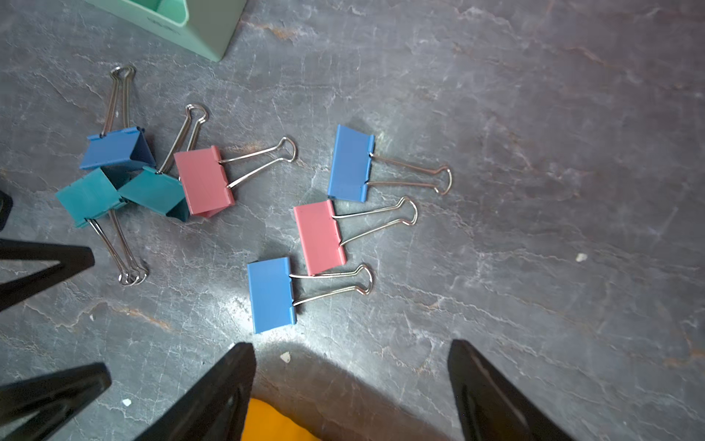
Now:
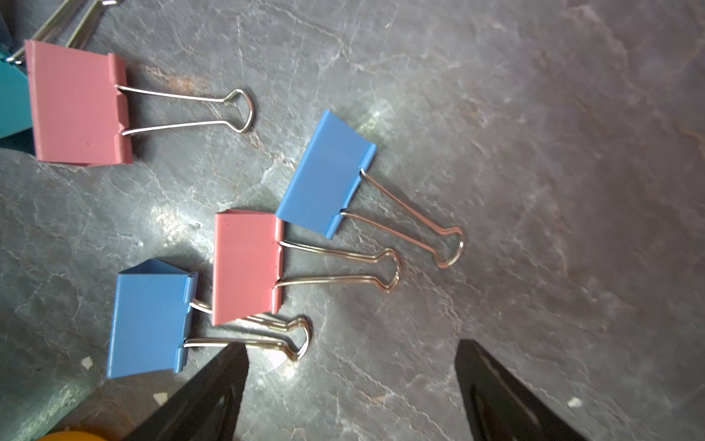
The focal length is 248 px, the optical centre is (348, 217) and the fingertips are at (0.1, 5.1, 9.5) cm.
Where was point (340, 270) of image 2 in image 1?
[377, 223]
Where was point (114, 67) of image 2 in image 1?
[215, 152]
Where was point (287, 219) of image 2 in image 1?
[335, 198]
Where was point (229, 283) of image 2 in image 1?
[313, 251]
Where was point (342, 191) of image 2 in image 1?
[362, 170]
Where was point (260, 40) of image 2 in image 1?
[288, 106]
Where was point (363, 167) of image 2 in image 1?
[370, 151]
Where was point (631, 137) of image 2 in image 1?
[534, 66]
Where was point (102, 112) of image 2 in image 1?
[215, 178]
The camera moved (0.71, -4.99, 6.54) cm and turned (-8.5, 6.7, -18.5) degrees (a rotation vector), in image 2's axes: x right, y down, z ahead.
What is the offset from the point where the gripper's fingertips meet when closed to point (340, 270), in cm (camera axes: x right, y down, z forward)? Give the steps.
In image 1: (377, 223)
Lens distortion: small
Corrected for the turn = (377, 223) rotated by (8.5, -6.7, 18.5) degrees = (351, 191)
Disparity in y = 191 - 270 = -79 px
Pixels from centre = 191 - 217 = -26 px
Depth = (focal length × move down - pixels from centre × move ahead) / disparity = (248 × (-4.99) - (-26) × 6.54) / (-79) = (-1237.52 - (-170.04)) / (-79) = -1067.48 / (-79) = 13.5 cm
Right of the camera ≈ -0.4 cm
Down from the camera ≈ 2.7 cm
From the fingertips = (right, down, depth) - fingertips = (-0.4, 2.7, 13.5) - (0.1, 5.1, 9.5) = (-0.5, -2.4, 4.0) cm
Would closing now pinch that exact spot? no
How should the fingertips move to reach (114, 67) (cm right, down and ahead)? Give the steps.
In image 1: (215, 152)
Lens distortion: small
Corrected for the turn = (215, 152) rotated by (8.5, -6.7, 18.5) degrees = (203, 54)
Disparity in x = 203 - 114 = 89 px
Pixels from centre = 203 - 348 = -145 px
Depth = (focal length × move right - pixels from centre × move ahead) / disparity = (248 × 0.71 - (-145) × 6.54) / 89 = (176.08 - (-948.3)) / 89 = 1124.38 / 89 = 12.6 cm
Right of the camera ≈ -12.0 cm
Down from the camera ≈ -7.1 cm
From the fingertips = (right, down, depth) - fingertips = (-12.0, -7.1, 12.6) - (0.1, 5.1, 9.5) = (-12.1, -12.2, 3.1) cm
Would closing now pinch that exact spot? no
